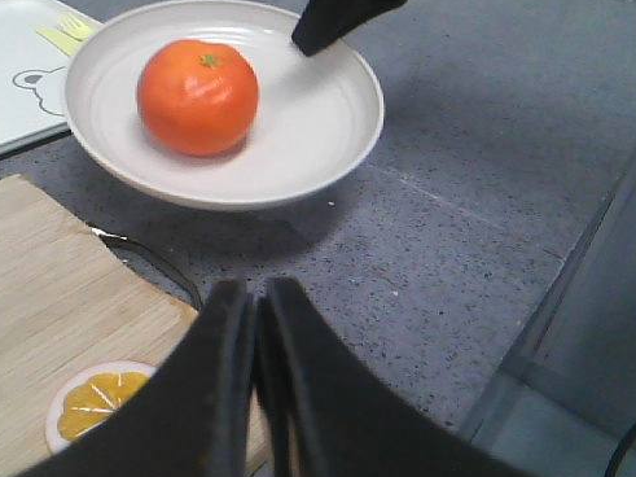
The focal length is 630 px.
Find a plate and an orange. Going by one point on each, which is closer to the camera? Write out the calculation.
Plate: at (319, 122), depth ≈ 41.8 cm
Orange: at (197, 91), depth ≈ 35.8 cm
Compare the depths: 35.8 < 41.8
Closer: orange
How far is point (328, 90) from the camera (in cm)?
43.7
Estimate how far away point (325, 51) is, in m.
0.447
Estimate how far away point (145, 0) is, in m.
0.750
